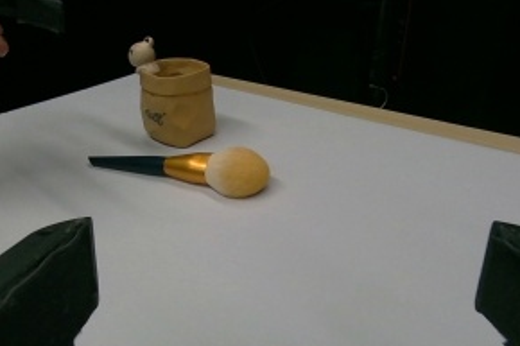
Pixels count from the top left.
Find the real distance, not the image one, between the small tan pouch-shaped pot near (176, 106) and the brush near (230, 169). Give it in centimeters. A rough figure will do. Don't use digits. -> Twelve centimetres
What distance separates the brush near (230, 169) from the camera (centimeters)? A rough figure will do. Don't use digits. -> Thirty-two centimetres
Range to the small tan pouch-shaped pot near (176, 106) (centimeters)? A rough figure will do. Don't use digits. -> Forty centimetres
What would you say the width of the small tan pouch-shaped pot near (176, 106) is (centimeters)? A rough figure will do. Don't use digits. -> Eight centimetres
